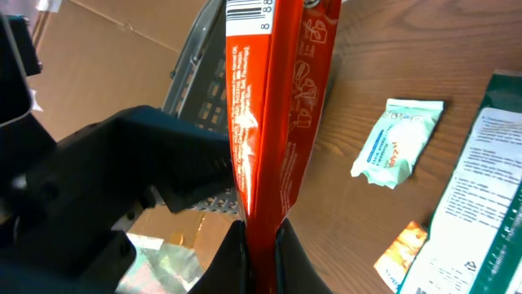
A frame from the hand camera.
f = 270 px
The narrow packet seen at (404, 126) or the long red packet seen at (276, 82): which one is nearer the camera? the long red packet
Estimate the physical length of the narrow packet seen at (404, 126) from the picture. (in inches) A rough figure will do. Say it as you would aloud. five inches
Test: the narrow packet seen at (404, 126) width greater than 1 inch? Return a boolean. true
